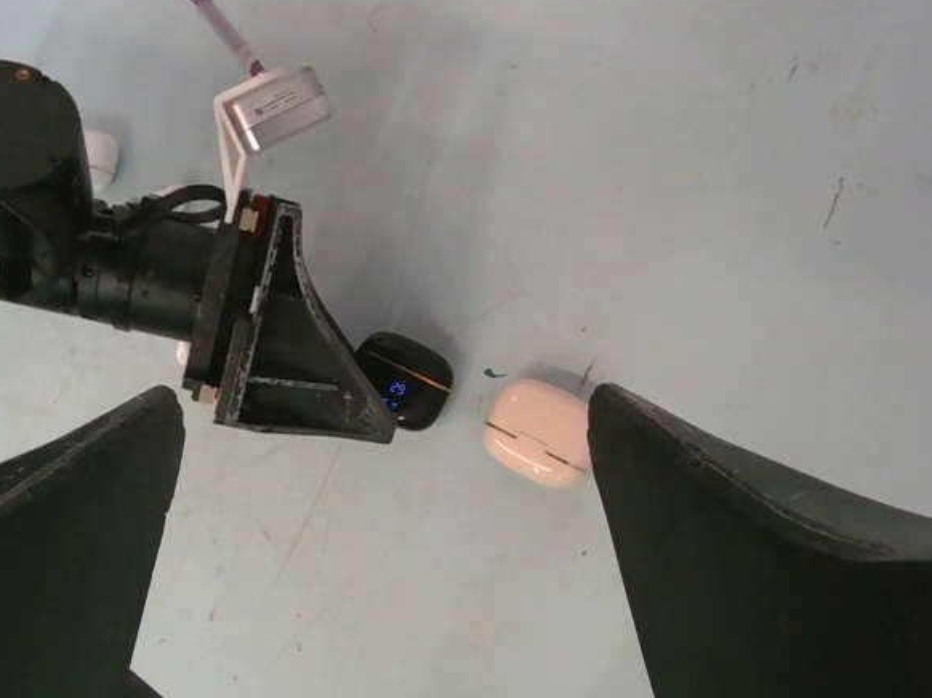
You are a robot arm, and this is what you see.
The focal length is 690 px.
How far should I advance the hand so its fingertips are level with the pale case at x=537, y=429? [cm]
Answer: 8.4 cm
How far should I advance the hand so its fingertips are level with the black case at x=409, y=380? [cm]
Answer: 12.0 cm
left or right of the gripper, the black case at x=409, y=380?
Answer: right
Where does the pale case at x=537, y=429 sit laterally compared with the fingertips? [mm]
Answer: 73 mm right
